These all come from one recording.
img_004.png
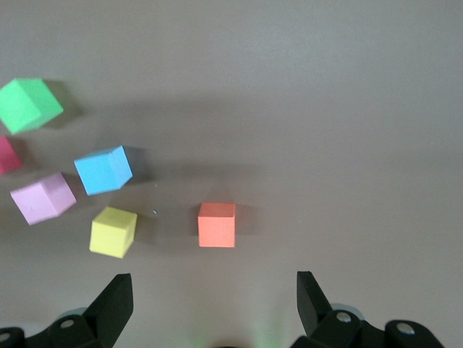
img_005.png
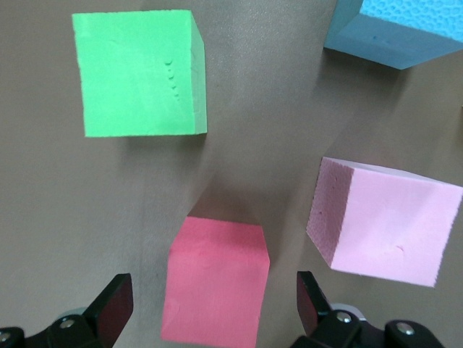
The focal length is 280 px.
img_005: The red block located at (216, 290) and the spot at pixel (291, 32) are 0.18 meters apart.
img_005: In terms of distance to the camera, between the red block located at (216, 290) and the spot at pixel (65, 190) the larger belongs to the spot at pixel (65, 190).
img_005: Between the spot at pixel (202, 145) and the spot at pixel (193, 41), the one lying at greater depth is the spot at pixel (202, 145).
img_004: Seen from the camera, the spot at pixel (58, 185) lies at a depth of 0.51 meters.
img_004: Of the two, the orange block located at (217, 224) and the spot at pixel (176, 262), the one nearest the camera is the orange block located at (217, 224).
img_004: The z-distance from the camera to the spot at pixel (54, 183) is 0.50 meters.
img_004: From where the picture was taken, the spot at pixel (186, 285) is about 0.60 meters away.
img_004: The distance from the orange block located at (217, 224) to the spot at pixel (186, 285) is 0.21 meters.
